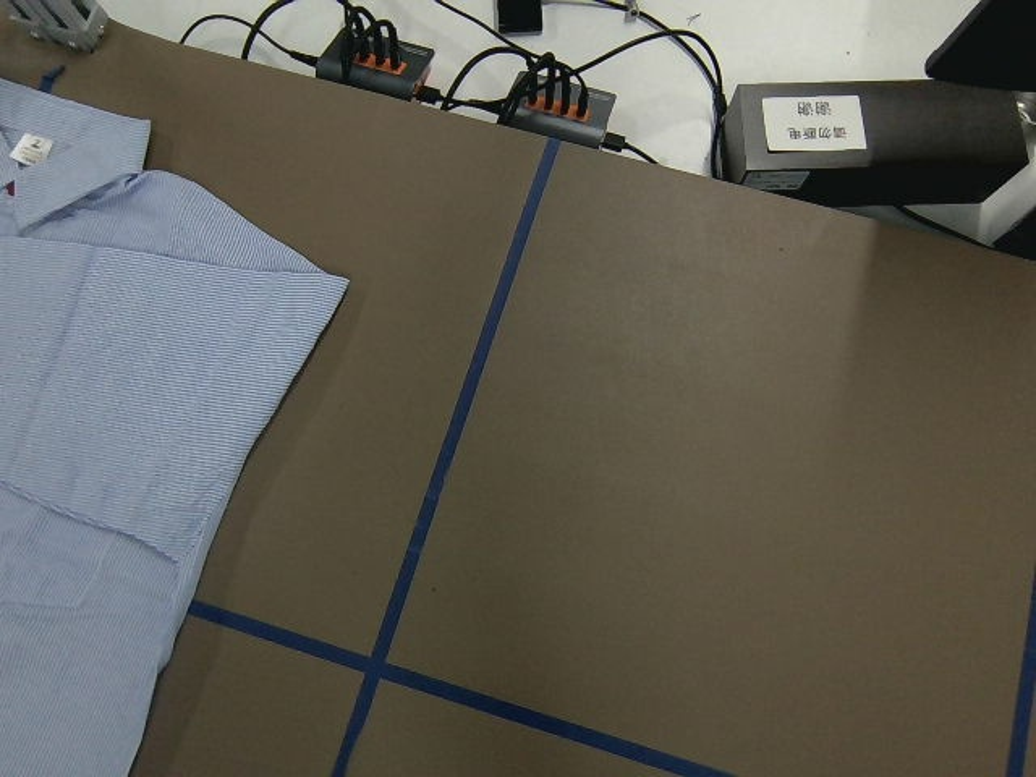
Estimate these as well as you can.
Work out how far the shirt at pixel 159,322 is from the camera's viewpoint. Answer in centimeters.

~54.2 cm

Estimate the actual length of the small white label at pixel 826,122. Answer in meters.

~0.080 m

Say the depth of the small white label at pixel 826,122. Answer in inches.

~24.0 in

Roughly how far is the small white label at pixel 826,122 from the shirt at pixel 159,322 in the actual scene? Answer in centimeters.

~54.2 cm

